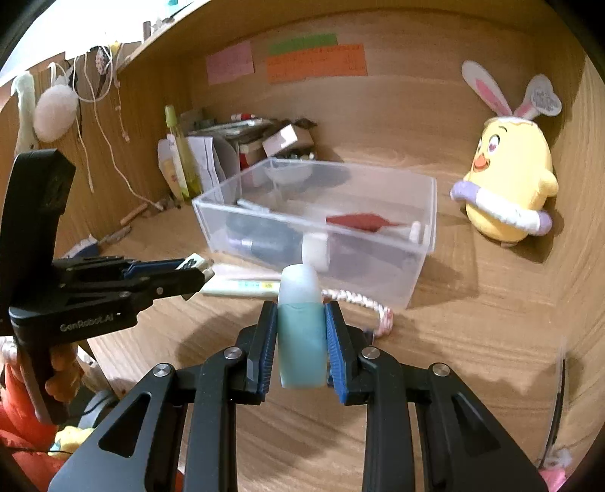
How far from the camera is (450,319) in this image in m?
0.175

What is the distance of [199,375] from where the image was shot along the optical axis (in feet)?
0.212

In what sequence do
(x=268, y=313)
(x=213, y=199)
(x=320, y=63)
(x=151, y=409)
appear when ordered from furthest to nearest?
(x=320, y=63) > (x=213, y=199) > (x=268, y=313) > (x=151, y=409)

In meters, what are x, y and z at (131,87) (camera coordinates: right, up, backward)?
(-0.385, 0.379, -0.330)

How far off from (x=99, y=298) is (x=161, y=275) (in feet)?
0.169

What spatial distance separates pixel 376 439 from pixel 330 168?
31.8cm

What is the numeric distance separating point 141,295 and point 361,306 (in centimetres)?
17.9

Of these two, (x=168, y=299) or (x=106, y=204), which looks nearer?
(x=168, y=299)

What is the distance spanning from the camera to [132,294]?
105mm

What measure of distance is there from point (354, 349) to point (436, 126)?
395mm

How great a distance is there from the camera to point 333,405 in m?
0.137

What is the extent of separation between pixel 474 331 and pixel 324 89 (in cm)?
43.8

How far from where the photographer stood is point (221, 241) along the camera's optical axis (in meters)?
0.285

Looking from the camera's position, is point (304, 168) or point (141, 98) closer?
point (304, 168)

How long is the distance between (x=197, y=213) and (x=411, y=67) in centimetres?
40.1

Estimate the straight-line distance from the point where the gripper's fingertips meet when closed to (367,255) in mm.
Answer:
80

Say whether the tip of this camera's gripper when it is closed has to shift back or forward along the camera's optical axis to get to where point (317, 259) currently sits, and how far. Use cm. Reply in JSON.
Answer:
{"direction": "forward", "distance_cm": 8.5}

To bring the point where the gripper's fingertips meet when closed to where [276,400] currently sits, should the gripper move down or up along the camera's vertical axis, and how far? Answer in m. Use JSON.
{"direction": "down", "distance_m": 0.071}

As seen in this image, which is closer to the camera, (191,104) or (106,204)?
(106,204)

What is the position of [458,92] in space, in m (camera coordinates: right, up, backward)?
(0.259, 0.258, -0.245)

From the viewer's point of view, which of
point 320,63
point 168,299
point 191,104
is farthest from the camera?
point 191,104

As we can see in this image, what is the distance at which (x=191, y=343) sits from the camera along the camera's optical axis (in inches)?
7.50

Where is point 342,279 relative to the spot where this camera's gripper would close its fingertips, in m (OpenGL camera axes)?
(0.040, 0.011, -0.085)

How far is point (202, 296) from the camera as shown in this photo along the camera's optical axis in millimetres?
239

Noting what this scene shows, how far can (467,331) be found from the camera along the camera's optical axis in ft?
0.528

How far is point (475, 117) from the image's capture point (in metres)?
0.253

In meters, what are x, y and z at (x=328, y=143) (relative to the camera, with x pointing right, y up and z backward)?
(0.059, 0.214, -0.426)
